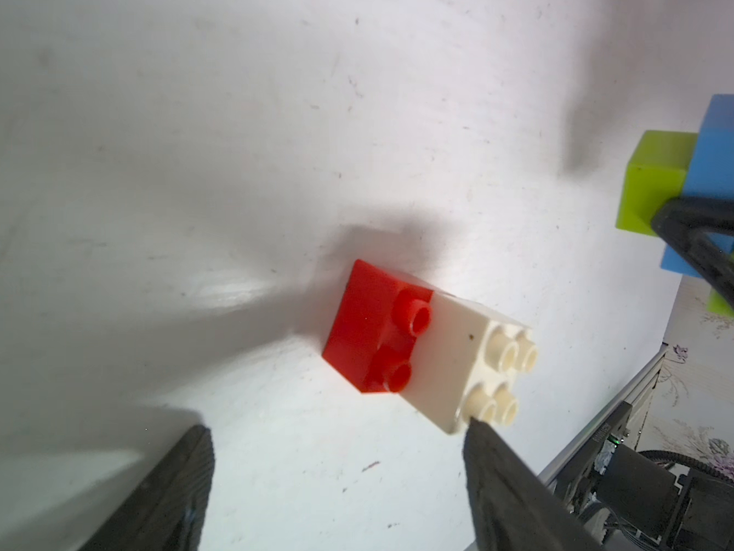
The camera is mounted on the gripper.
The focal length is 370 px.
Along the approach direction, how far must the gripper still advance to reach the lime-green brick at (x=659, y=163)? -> Close to 3.4 in.
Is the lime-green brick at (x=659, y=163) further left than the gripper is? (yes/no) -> no
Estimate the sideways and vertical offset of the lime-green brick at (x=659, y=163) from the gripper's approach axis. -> Go 5.2 in to the right and 1.7 in up.
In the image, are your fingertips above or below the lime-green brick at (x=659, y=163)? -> The fingertips appear below the lime-green brick at (x=659, y=163) in the image.
